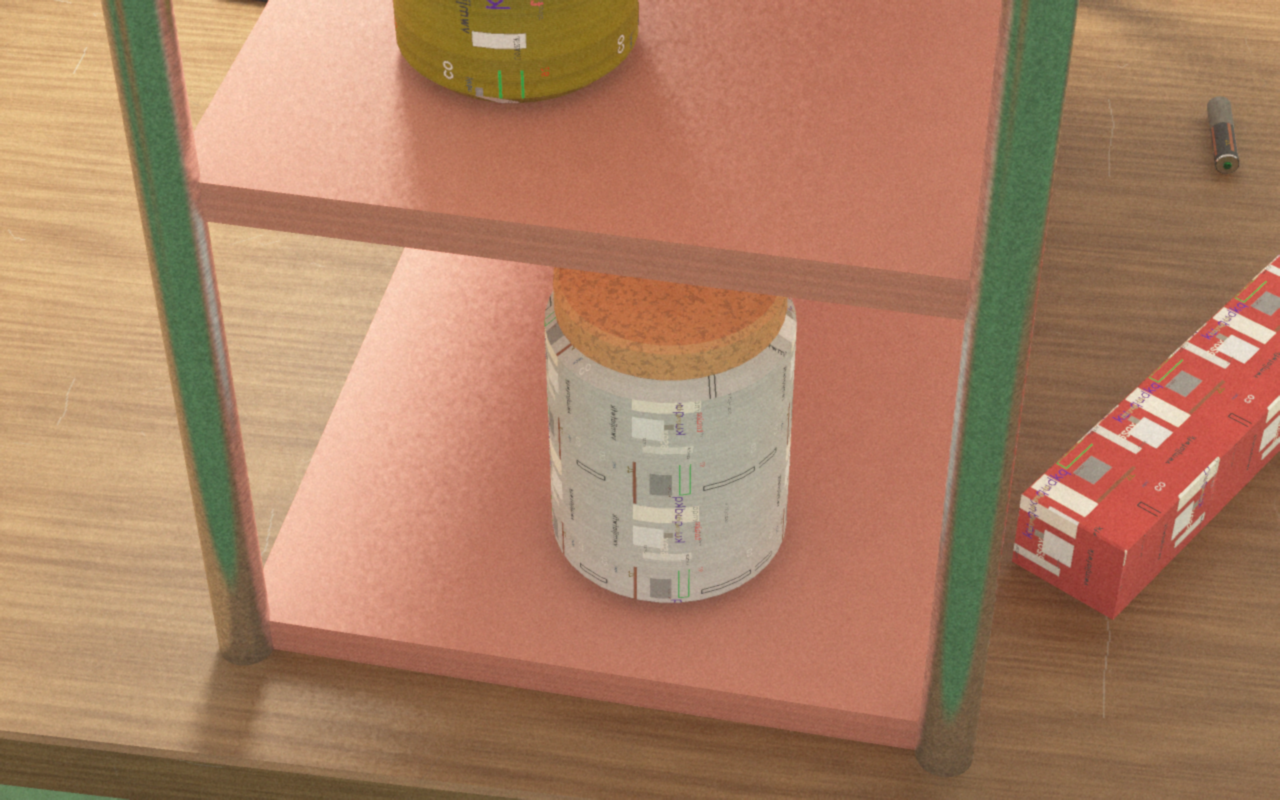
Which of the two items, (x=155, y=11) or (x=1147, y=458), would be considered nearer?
(x=155, y=11)

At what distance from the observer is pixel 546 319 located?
2.658ft

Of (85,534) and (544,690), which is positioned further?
(85,534)

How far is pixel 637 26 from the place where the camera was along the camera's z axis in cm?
75.8

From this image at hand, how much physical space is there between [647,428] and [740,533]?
6.5cm

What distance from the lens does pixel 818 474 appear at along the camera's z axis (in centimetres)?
90.0

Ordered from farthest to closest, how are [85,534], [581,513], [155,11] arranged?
[85,534] > [581,513] > [155,11]

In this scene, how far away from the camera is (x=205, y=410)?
769mm

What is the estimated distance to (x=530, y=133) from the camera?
0.73 m

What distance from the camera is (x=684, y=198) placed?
2.330ft

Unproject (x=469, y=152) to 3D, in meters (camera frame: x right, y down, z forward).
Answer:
(-0.051, -0.074, 0.727)

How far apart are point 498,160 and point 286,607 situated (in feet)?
0.69

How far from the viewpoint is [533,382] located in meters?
0.94

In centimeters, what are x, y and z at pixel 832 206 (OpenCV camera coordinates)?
(5.6, -5.6, 70.7)

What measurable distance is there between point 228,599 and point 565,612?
0.383 feet

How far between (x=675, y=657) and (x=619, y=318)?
0.420 feet

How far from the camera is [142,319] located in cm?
98.9
